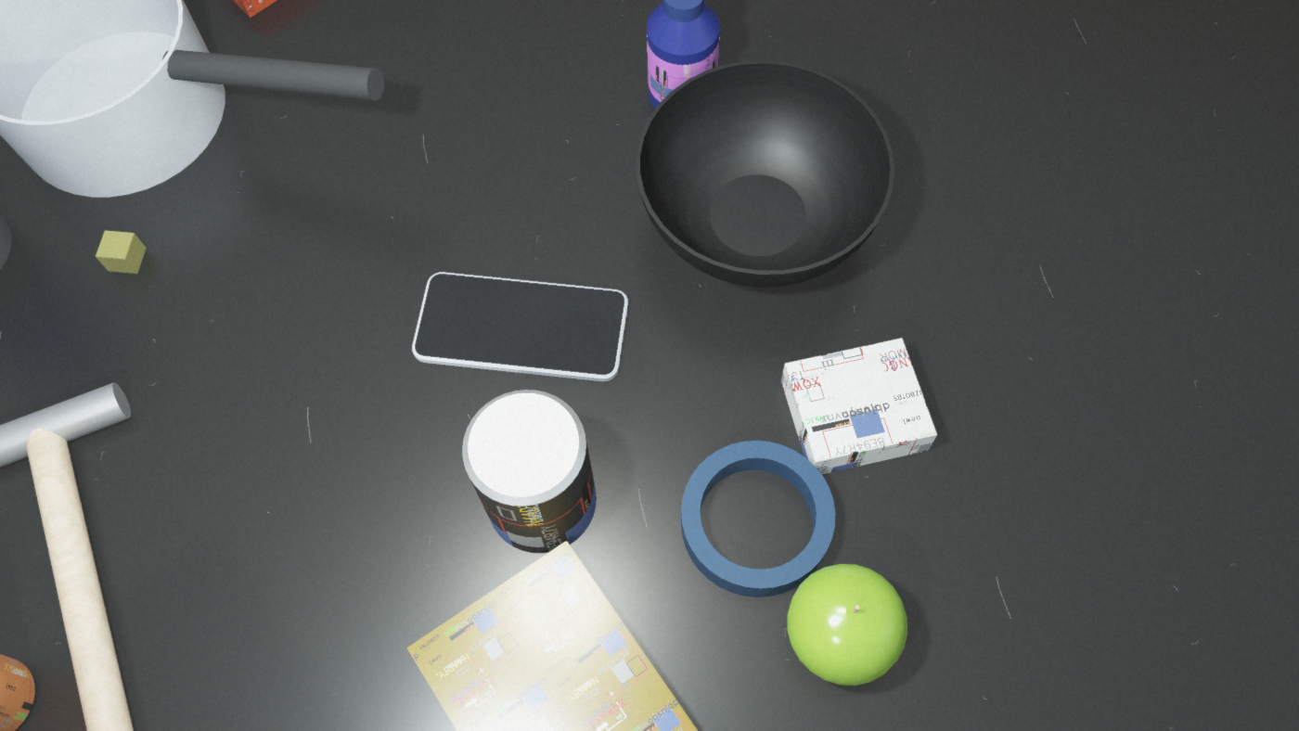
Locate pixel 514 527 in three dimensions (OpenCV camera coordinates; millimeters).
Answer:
(-84, 101, 708)

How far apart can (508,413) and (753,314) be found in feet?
0.753

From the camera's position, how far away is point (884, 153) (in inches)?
31.98

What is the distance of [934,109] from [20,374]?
2.361 feet

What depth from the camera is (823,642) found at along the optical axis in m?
0.673

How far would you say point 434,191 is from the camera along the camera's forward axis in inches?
34.82

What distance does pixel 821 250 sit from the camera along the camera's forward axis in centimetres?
84.0

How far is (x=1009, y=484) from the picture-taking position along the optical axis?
0.775m

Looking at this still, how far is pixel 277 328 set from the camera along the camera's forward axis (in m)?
0.836

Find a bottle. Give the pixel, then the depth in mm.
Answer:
(679,44), 835 mm

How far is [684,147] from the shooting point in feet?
2.835

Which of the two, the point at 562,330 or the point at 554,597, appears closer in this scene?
the point at 554,597

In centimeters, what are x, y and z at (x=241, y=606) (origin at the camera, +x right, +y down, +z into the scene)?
(-26.8, 15.8, 74.9)

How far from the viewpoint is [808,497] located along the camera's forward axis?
0.762m

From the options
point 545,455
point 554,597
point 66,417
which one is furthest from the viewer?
point 66,417

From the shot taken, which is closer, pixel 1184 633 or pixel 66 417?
pixel 1184 633

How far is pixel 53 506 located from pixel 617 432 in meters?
0.378

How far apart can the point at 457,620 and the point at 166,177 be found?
0.438m
